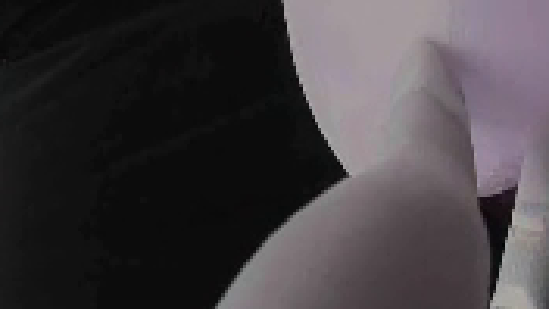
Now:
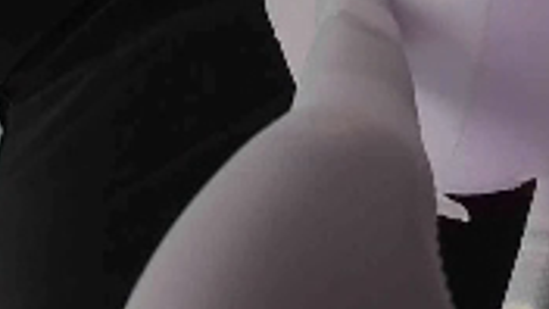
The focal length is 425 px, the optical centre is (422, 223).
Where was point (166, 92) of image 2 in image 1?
[162, 75]
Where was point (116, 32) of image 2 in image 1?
[117, 9]
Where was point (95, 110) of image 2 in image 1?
[88, 82]
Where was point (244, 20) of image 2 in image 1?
[245, 18]
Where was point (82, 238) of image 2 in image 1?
[64, 206]
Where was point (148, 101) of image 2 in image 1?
[142, 81]
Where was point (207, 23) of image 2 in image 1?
[208, 15]
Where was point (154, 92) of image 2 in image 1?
[149, 73]
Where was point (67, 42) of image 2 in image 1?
[67, 9]
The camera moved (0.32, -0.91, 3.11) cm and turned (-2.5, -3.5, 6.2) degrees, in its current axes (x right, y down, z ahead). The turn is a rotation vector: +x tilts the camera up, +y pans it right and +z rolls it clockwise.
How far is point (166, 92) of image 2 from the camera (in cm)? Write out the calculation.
In image 1: (162, 75)
Lens distortion: too large to triangulate
Estimated depth: about 85.4 cm
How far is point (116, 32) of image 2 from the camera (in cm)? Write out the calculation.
In image 1: (117, 9)
Lens distortion: too large to triangulate
Estimated depth: about 96.4 cm
